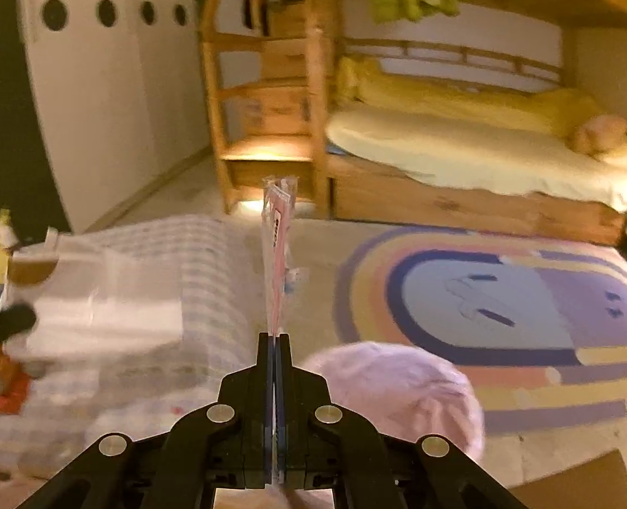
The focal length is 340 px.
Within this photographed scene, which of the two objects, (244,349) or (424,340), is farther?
(424,340)

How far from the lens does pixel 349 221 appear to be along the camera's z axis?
144.7cm

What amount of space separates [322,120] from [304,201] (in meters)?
0.434

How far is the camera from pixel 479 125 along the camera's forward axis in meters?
1.668

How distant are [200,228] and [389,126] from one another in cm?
110.7

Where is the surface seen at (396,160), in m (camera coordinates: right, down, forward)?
(0.321, -0.356, 1.252)

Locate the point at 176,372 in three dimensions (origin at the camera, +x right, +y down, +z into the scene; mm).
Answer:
(-125, 109, 285)

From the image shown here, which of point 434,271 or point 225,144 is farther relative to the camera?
point 225,144

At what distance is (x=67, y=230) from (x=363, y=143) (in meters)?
1.329

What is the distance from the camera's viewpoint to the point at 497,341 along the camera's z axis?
33.28 inches

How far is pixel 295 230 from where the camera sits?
1403 mm

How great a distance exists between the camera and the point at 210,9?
3.654ft

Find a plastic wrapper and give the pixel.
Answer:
(277, 245)

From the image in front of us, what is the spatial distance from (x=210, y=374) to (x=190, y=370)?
19 mm

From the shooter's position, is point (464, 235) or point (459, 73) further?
point (459, 73)

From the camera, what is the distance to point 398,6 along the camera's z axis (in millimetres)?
1041

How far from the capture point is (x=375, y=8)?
1100 mm

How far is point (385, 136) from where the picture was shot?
1.266 meters
